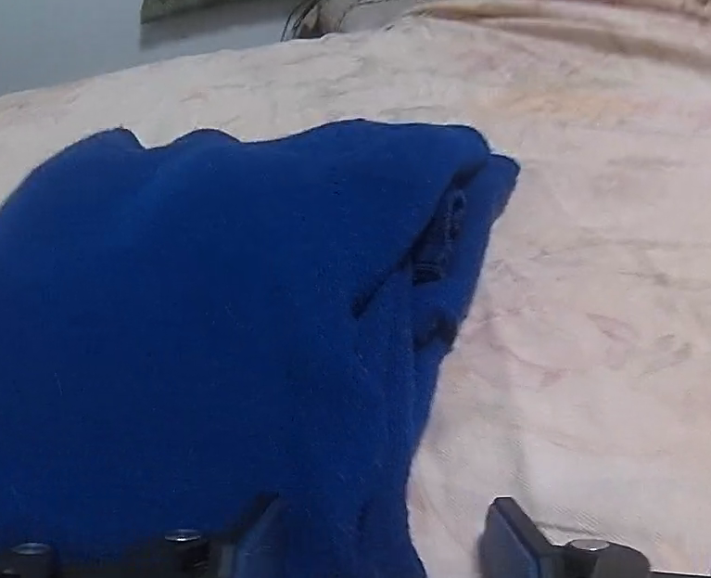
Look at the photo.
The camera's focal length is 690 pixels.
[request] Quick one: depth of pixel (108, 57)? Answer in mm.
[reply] 1451 millimetres.
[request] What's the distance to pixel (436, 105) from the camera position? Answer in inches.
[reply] 17.4 inches.
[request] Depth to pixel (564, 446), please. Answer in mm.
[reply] 174 millimetres.
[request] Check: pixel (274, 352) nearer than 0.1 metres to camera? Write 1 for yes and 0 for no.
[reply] 0
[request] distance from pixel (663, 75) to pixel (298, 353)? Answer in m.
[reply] 0.390 metres.
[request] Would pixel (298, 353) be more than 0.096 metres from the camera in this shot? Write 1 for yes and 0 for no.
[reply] 1
